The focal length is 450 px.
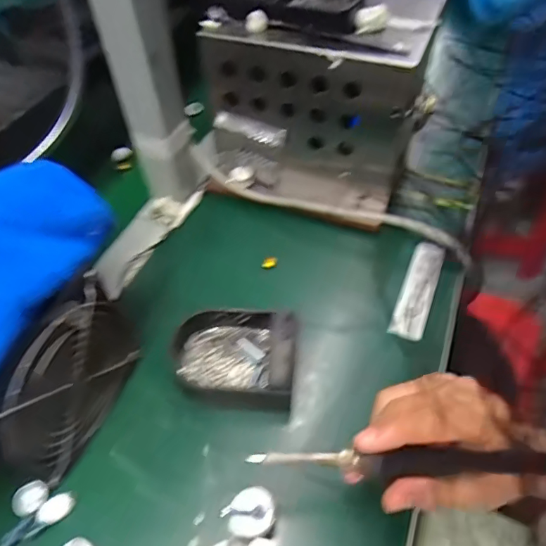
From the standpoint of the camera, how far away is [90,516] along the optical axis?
301mm

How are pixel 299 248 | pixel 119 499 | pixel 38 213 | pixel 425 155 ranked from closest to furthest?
pixel 38 213
pixel 119 499
pixel 299 248
pixel 425 155

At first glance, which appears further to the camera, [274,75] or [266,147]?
[266,147]

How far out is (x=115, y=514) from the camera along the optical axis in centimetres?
30.2

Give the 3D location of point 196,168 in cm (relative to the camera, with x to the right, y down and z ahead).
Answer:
(-8.6, -11.7, 50.4)

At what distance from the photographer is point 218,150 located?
0.51 metres

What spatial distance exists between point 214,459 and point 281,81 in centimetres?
32.6

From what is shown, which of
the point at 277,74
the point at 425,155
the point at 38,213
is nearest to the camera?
the point at 38,213

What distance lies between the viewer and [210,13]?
0.43 m

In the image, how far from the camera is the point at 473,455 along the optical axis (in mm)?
262

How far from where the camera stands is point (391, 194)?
0.50 meters

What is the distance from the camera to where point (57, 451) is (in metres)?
0.30

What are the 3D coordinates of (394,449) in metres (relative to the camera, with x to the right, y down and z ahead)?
(0.067, 0.098, 0.249)

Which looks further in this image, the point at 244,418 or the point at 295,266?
the point at 295,266

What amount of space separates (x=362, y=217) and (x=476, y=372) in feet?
0.99

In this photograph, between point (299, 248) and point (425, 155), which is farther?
point (425, 155)

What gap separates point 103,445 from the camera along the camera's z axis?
0.33 m

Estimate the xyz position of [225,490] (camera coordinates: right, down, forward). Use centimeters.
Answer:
(-3.3, 15.1, 31.2)

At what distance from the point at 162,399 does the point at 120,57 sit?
287mm

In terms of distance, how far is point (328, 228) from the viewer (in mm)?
467

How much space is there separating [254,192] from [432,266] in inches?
7.71

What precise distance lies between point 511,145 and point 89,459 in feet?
1.89

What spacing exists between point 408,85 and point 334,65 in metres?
0.10
